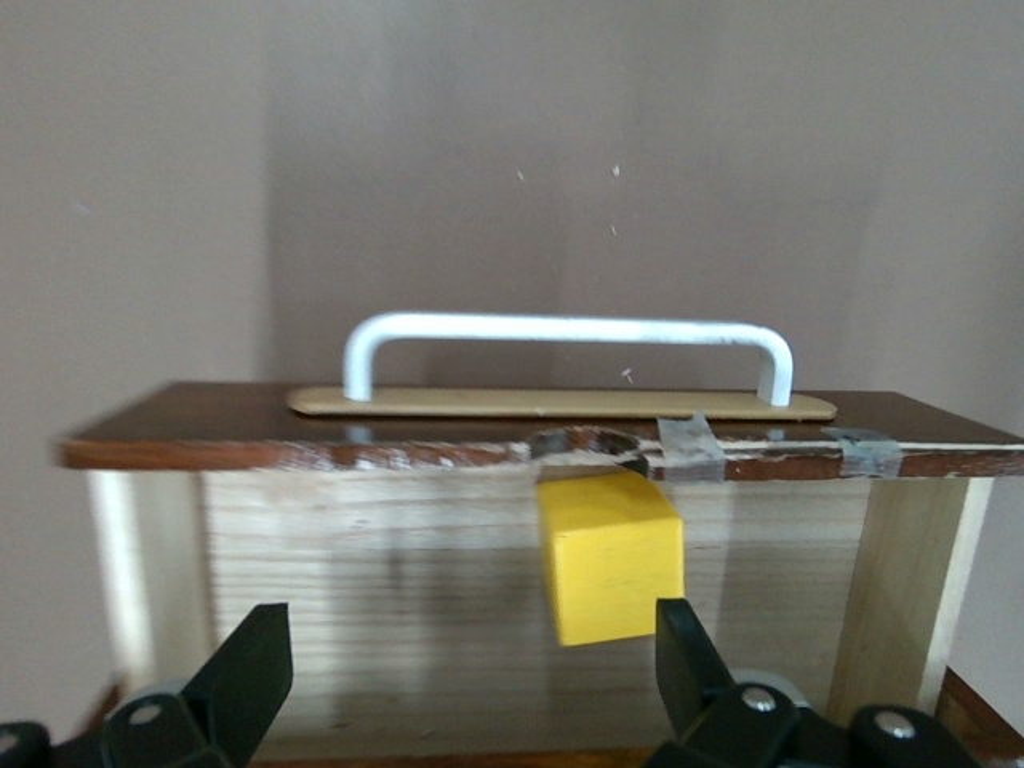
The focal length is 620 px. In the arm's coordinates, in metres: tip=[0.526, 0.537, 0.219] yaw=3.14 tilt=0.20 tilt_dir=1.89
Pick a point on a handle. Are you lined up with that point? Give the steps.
Handle: pixel (570, 333)
Where the gripper would land: (470, 374)
Gap right in the picture ≈ 0.036 m
Gap up in the picture ≈ 0.057 m
Picture right, in the arm's axes = (cos(yaw), sin(yaw)) = (cos(3.14), sin(3.14)) = (-1.000, 0.002)
Picture up, in the arm's axes = (-sin(yaw), cos(yaw)) = (-0.002, -1.000)
Move = gap right · picture right + gap up · picture up = 0.036 · (-1.000, 0.002) + 0.057 · (-0.002, -1.000) = (-0.036, -0.057) m
Goal = tip + move = (0.526, 0.537) + (-0.036, -0.057) = (0.490, 0.480) m
Distance to move = √((-0.036)² + (-0.057)²) = 0.067 m
Lined up (within 0.02 m)? 0.067 ≥ 0.02, so no
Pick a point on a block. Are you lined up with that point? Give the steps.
Block: pixel (608, 556)
Where the gripper would land: (470, 374)
Gap right in the picture ≈ 0.045 m
Gap up in the picture ≈ -0.014 m
Picture right, in the arm's axes = (cos(yaw), sin(yaw)) = (cos(3.14), sin(3.14)) = (-1.000, 0.002)
Picture up, in the arm's axes = (-sin(yaw), cos(yaw)) = (-0.002, -1.000)
Move = gap right · picture right + gap up · picture up = 0.045 · (-1.000, 0.002) + (-0.014) · (-0.002, -1.000) = (-0.045, 0.014) m
Goal = tip + move = (0.526, 0.537) + (-0.045, 0.014) = (0.481, 0.551) m
Distance to move = √((-0.045)² + 0.014²) = 0.047 m
Lined up (within 0.02 m)? 0.047 ≥ 0.02, so no
